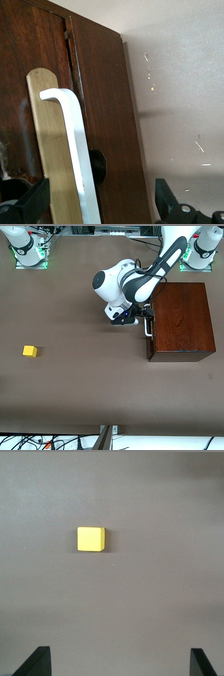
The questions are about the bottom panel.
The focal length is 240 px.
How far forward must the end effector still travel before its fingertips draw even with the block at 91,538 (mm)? 345
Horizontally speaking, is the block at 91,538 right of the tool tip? No
